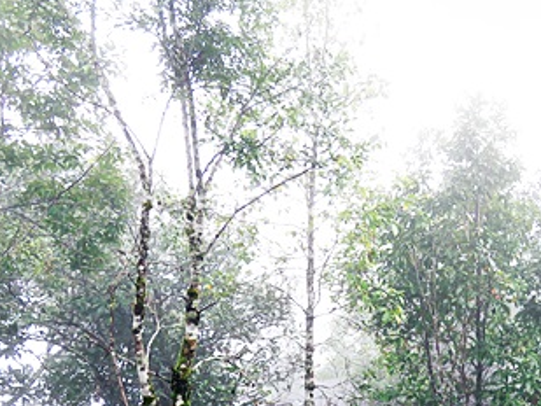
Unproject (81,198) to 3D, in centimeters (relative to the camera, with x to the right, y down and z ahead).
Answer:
(-290, 2, 950)

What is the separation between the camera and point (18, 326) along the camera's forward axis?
12305mm

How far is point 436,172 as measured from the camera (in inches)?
390

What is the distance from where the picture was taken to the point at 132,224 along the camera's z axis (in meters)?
11.9

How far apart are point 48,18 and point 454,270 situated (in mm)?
7071

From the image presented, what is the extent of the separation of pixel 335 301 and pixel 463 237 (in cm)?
272

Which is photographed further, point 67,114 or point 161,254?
point 161,254

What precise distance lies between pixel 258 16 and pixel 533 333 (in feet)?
22.8

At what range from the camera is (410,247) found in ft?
29.1

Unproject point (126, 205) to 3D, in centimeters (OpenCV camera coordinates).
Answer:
(-239, 14, 1017)

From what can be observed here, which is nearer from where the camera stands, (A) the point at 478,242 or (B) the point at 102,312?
(A) the point at 478,242

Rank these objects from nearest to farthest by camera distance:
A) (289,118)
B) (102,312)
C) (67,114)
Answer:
1. (289,118)
2. (67,114)
3. (102,312)

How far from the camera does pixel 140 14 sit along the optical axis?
26.7 feet

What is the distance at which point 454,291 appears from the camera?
337 inches

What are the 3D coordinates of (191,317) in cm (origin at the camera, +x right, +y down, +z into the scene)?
(-88, 145, 657)

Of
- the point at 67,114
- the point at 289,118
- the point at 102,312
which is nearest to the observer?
the point at 289,118

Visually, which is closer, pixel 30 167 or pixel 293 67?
pixel 293 67

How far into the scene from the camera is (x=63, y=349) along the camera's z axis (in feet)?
40.5

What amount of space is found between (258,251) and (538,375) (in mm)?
5305

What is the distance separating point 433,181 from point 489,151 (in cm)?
125

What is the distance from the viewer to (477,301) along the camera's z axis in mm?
8314

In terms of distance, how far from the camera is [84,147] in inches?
362

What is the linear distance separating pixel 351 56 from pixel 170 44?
8.82 feet
